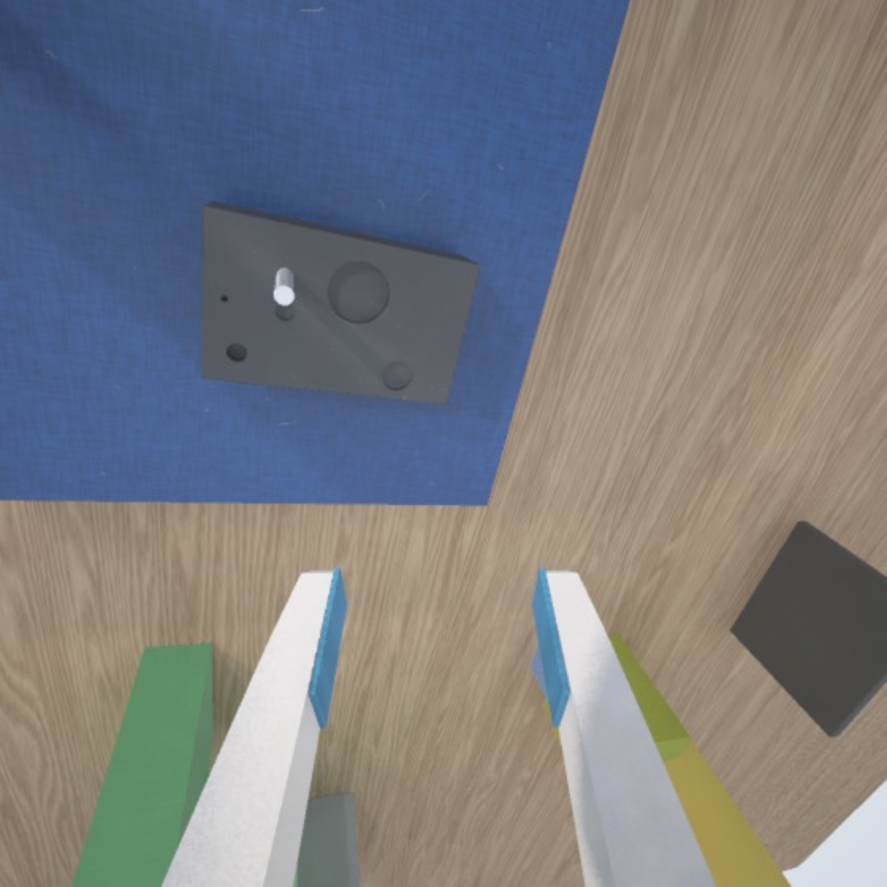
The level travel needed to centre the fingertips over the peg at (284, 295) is 1.6 inches.
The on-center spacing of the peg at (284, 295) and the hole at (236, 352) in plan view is 2.2 inches.
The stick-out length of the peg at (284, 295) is 2.0 inches.
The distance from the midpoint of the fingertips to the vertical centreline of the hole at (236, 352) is 2.8 inches.
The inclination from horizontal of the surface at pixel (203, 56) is 0°.
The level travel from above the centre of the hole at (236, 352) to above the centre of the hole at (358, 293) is 3.3 inches.
